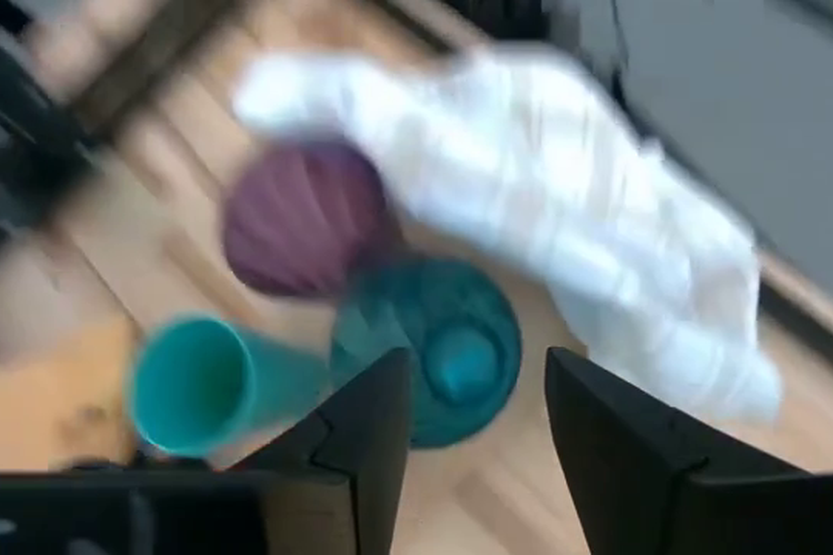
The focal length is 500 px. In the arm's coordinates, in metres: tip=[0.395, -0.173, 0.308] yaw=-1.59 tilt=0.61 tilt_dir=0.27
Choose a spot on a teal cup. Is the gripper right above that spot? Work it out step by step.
Teal cup: at (224, 383)
Going straight down, the gripper lands at: (525, 384)
Gap right in the image ≈ -0.203 m
Gap up in the image ≈ 0.000 m
Image right, in the arm's axes = (cos(yaw), sin(yaw)) = (cos(-1.59), sin(-1.59)) = (-0.019, -1.000)
Image up, in the arm's axes = (-sin(yaw), cos(yaw)) = (1.000, -0.019)
Move = gap right · image right + gap up · image up = -0.203 · (-0.019, -1.000) + 0.000 · (1.000, -0.019) = (0.004, 0.203) m
Target = tip + move = (0.395, -0.173) + (0.004, 0.203) = (0.399, 0.030) m
Distance to move = √(0.004² + 0.203²) = 0.203 m
Lined up (within 0.02 m)? 0.203 ≥ 0.02, so no
